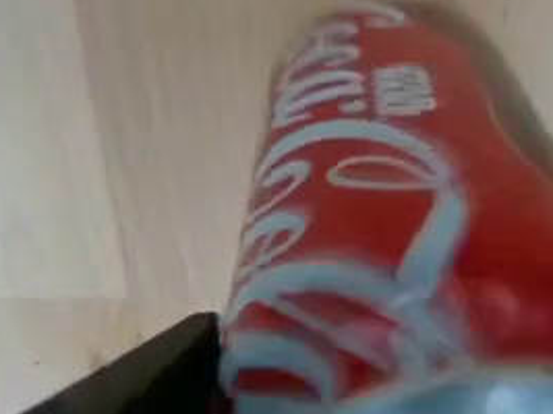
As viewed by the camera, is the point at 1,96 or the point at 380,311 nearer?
the point at 380,311

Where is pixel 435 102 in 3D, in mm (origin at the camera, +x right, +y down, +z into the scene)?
(28, -18, 114)

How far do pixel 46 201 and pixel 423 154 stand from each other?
0.449 ft

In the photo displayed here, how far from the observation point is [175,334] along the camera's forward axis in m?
0.10

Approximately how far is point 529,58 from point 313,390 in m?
0.13

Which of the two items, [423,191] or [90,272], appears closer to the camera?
[423,191]

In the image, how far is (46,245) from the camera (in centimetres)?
21.1

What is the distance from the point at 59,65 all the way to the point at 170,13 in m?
0.03

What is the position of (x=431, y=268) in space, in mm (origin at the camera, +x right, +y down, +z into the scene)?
(18, 7, 76)

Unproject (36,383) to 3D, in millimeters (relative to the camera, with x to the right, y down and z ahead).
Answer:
(-81, 61, 240)

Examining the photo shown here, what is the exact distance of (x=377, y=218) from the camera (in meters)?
0.09

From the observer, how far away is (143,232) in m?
0.21

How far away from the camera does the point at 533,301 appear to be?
7.2 centimetres

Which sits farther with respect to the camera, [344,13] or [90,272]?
[90,272]

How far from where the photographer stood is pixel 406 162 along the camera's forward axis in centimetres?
9.6

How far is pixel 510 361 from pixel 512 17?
12.2 cm

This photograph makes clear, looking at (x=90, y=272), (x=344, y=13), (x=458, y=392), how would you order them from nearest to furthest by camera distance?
1. (x=458, y=392)
2. (x=344, y=13)
3. (x=90, y=272)

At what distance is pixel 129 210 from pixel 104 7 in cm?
5.7

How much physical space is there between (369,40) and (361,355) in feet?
0.30

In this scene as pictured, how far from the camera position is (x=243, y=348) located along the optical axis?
0.08 meters

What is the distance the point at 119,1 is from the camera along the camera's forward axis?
17.3cm

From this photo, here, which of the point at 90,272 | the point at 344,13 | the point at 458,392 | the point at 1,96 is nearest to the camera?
the point at 458,392

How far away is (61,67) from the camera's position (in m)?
0.18
